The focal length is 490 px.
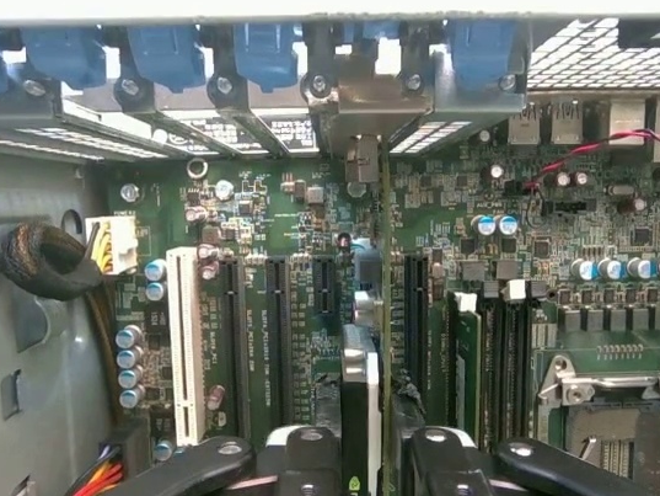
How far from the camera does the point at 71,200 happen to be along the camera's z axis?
0.655ft

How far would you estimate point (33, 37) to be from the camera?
0.09 m

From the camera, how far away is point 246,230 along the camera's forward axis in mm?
216

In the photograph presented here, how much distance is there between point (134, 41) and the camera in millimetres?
90

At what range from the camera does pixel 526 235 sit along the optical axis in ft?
0.71

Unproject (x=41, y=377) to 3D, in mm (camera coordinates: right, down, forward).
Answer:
(-106, 48, 179)

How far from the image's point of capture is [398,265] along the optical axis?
216mm

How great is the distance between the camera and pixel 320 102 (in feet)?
0.35

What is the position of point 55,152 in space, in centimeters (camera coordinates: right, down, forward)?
(-9.5, -3.3, 16.8)

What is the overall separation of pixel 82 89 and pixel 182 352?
13.5cm

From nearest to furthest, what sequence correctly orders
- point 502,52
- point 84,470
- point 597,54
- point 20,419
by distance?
point 502,52, point 597,54, point 20,419, point 84,470

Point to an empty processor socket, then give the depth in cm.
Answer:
[616, 419], 22.1 cm

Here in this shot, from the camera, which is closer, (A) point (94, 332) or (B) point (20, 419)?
(B) point (20, 419)

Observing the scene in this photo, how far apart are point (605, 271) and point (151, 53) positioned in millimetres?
200

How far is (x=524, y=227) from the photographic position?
215 millimetres

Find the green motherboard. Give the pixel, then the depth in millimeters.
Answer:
[538, 243], 214 millimeters

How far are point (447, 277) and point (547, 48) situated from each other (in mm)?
112

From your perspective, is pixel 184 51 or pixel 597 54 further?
pixel 597 54

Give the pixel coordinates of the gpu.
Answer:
(364,438)

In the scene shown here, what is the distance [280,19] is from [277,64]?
2.9cm
